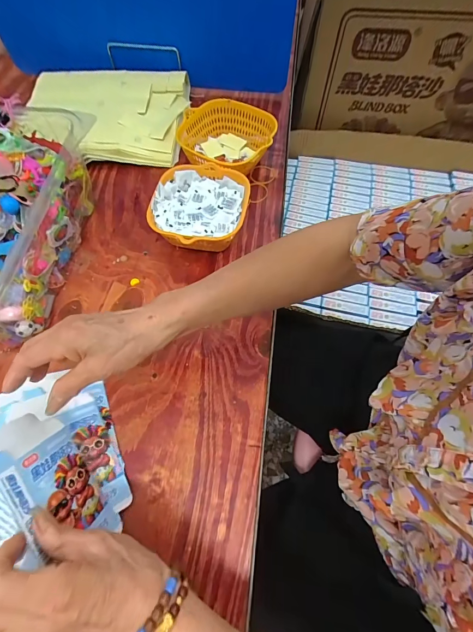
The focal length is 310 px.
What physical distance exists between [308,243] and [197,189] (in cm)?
24.7

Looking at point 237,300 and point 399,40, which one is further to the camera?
point 399,40

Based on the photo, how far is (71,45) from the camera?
619 millimetres

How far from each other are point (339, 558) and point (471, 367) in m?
0.338

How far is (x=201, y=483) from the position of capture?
1.159ft

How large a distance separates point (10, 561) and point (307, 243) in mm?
347

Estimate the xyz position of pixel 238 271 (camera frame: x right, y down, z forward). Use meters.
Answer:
(0.001, -0.045, 0.310)

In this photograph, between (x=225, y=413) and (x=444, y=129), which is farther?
(x=444, y=129)

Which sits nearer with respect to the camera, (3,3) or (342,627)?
(342,627)

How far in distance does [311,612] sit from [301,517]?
9.8 cm

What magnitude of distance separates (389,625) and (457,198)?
0.470 m

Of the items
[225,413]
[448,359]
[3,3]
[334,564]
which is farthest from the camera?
[3,3]

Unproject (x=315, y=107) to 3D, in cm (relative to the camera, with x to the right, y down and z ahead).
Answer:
(22.5, -59.4, 87.8)

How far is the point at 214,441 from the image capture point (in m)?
0.372

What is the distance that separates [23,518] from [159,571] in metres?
0.114

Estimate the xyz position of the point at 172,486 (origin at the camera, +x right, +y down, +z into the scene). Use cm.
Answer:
(-7.1, 18.7, 35.3)

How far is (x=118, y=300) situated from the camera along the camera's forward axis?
1.455 ft

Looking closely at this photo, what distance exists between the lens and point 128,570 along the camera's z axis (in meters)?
0.237

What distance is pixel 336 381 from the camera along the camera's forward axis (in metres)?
0.620

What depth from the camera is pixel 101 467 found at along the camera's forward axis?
345 mm

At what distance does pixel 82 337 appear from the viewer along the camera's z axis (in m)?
0.269

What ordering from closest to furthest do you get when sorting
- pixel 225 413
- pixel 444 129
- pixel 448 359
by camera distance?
1. pixel 448 359
2. pixel 225 413
3. pixel 444 129

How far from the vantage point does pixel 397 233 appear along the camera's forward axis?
26.4 cm
